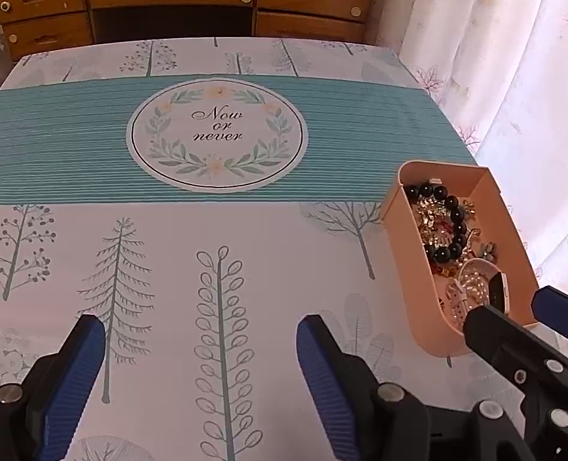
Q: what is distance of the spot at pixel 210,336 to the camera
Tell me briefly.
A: The camera sees the spot at pixel 210,336 at a depth of 261 mm.
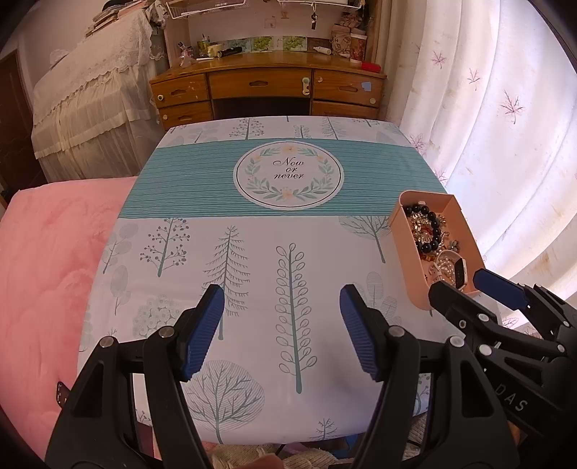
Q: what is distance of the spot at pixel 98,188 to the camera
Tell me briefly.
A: The camera sees the spot at pixel 98,188 at a depth of 597 mm.
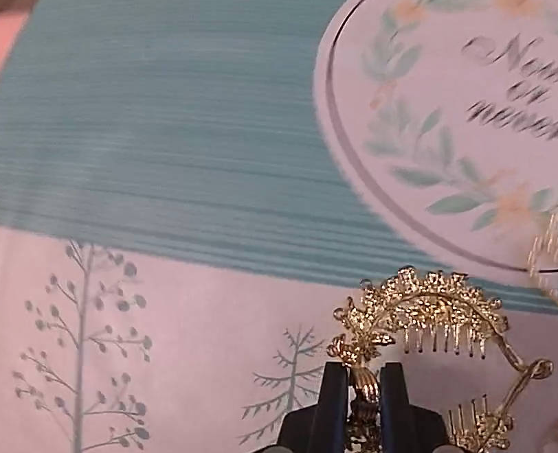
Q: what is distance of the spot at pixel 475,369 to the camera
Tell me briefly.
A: The camera sees the spot at pixel 475,369 at a depth of 152 mm.
